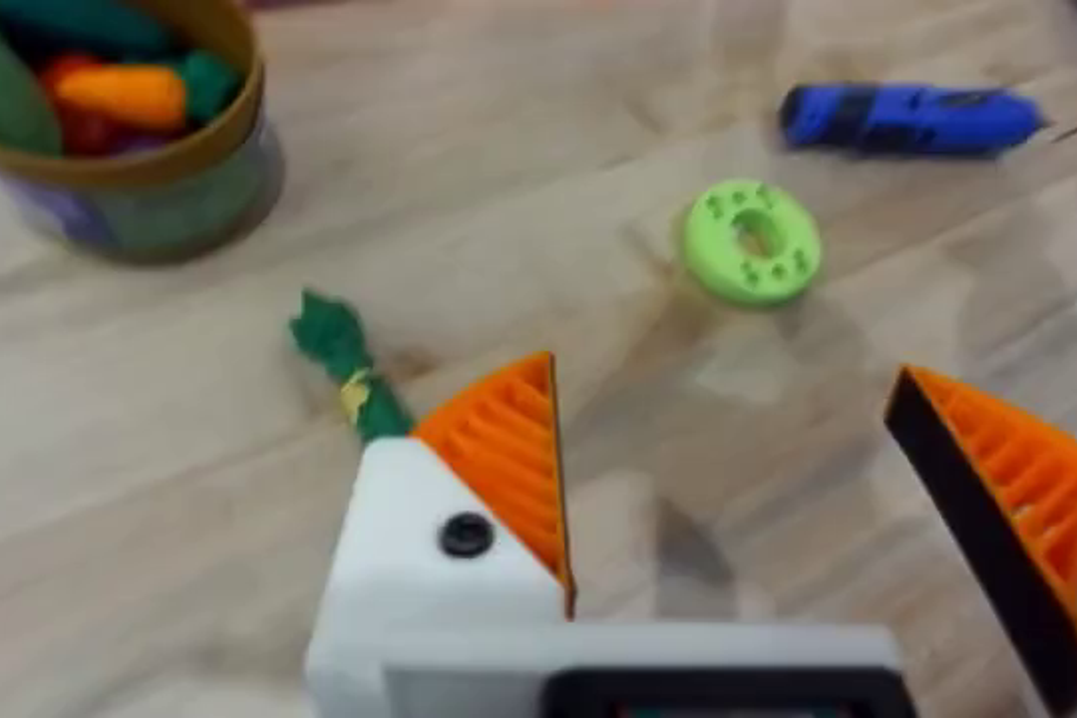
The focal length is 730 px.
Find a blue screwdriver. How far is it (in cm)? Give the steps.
Position in the image: (868, 118)
Edges: (912, 151), (914, 84)
Size in the image = √((914 - 912)² + (151 - 84)²) = 67 px
Actual size ≈ 4.7 cm
Distance from the camera = focal length × actual size / size in the image = 730 × 4.7 / 67 = 51.2 cm
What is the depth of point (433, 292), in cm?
42.8
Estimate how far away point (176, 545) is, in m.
0.34
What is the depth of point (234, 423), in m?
0.37
